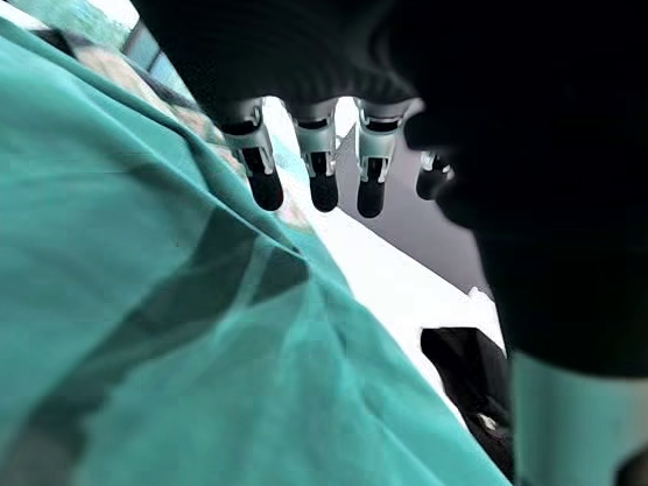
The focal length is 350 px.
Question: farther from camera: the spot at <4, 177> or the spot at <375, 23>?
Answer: the spot at <4, 177>

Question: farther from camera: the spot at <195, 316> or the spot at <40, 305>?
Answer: the spot at <195, 316>

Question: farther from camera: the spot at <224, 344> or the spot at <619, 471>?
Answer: the spot at <224, 344>

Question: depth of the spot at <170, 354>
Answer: roughly 135 mm

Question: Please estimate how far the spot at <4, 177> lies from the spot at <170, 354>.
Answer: roughly 93 mm

